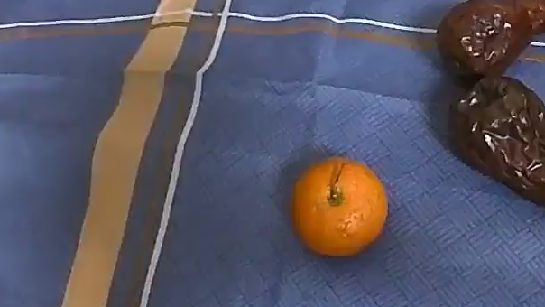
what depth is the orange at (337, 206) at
Roughly 19.1 centimeters.

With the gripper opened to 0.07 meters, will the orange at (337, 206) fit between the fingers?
Yes.

